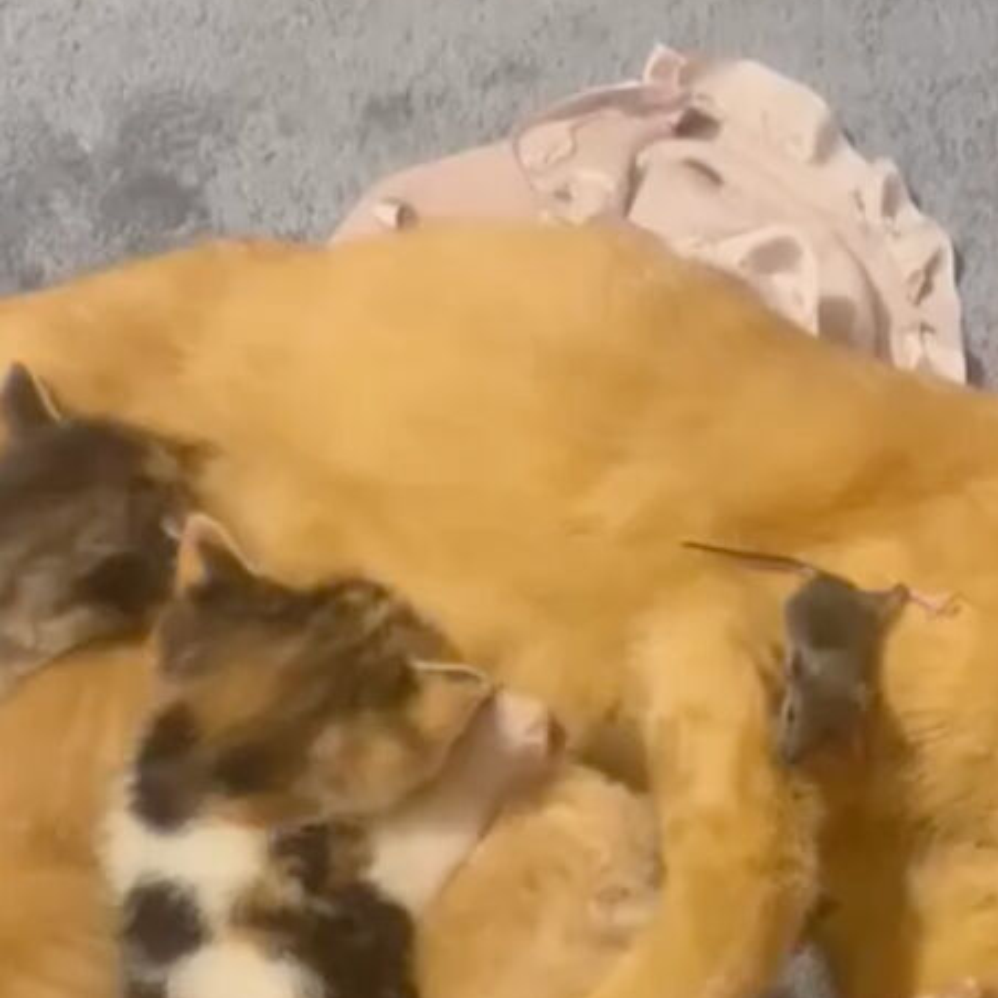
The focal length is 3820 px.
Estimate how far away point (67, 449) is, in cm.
114.4
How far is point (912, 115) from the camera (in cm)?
140.5
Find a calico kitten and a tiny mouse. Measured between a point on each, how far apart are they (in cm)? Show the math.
Calico kitten: at (294, 952), depth ≈ 107.1 cm
Tiny mouse: at (829, 652), depth ≈ 109.7 cm
Difference in the image plane ≈ 17.3 cm
Depth difference = 109.7 − 107.1 = 2.6 cm
Distance = √(difference in the image plane² + depth difference²) = √(17.3² + 2.6²) = 17.5 cm
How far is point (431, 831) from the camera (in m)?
1.112
